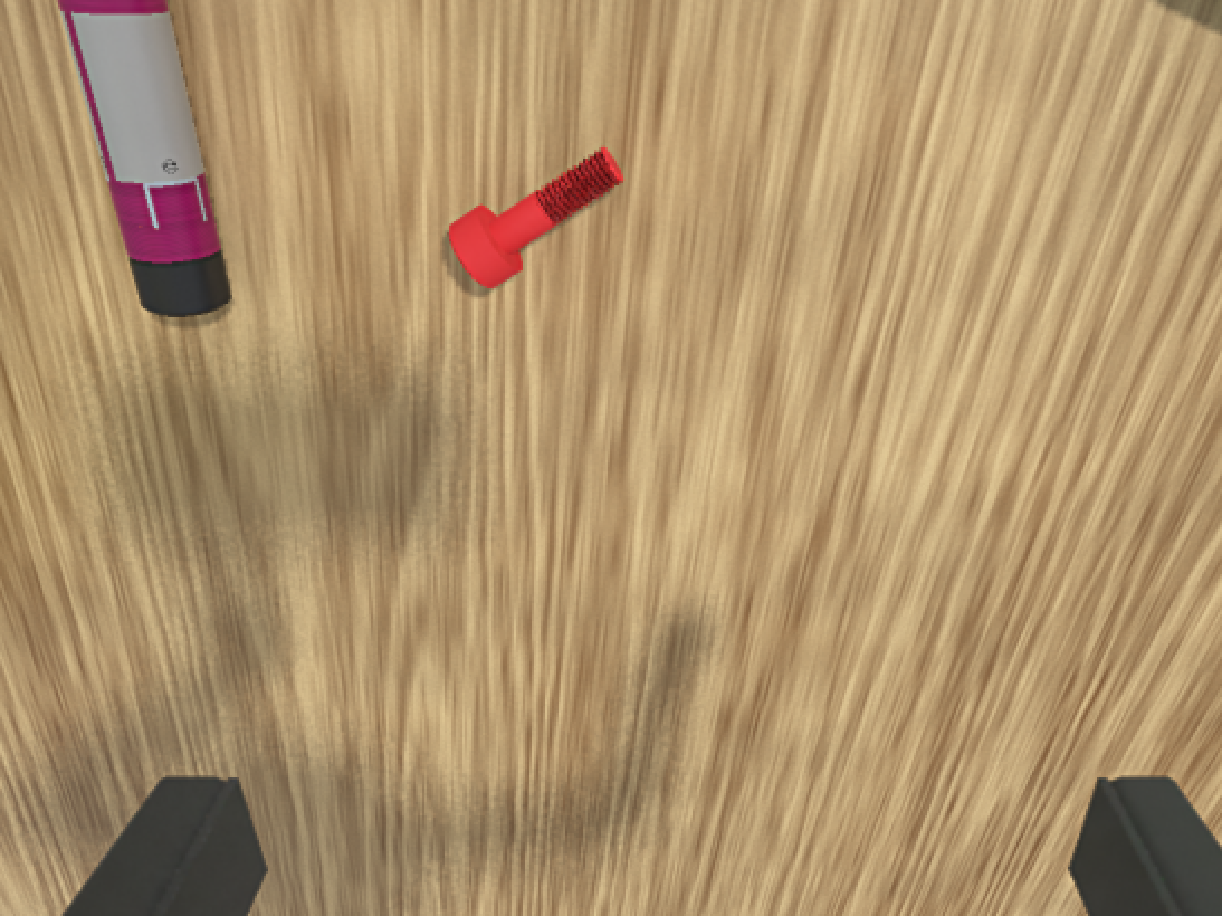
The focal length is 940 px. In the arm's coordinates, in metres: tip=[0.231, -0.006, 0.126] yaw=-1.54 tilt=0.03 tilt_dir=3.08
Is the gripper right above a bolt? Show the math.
Bolt: at (541, 208)
Spot straight below the gripper: (673, 377)
Gap right in the picture ≈ -0.027 m
Gap up in the picture ≈ 0.041 m
Picture right, in the arm's axes = (cos(yaw), sin(yaw)) = (cos(-1.54), sin(-1.54)) = (0.031, -1.000)
Picture up, in the arm's axes = (-sin(yaw), cos(yaw)) = (1.000, 0.031)
Move = gap right × picture right + gap up × picture up = -0.027 × (0.031, -1.000) + 0.041 × (1.000, 0.031) = (0.040, 0.028) m
New position = tip + move = (0.231, -0.006) + (0.040, 0.028) = (0.271, 0.022) m
Distance to move = √(0.040² + 0.028²) = 0.049 m
Lined up (within 0.02 m)? 0.049 ≥ 0.02, so no
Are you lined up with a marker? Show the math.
Marker: at (148, 150)
Spot straight below the gripper: (673, 377)
Gap right in the picture ≈ -0.098 m
Gap up in the picture ≈ 0.052 m
Picture right, in the arm's axes = (cos(yaw), sin(yaw)) = (cos(-1.54), sin(-1.54)) = (0.031, -1.000)
Picture up, in the arm's axes = (-sin(yaw), cos(yaw)) = (1.000, 0.031)
Move = gap right × picture right + gap up × picture up = -0.098 × (0.031, -1.000) + 0.052 × (1.000, 0.031) = (0.049, 0.100) m
New position = tip + move = (0.231, -0.006) + (0.049, 0.100) = (0.280, 0.094) m
Distance to move = √(0.049² + 0.100²) = 0.111 m
Lined up (within 0.02 m)? 0.111 ≥ 0.02, so no
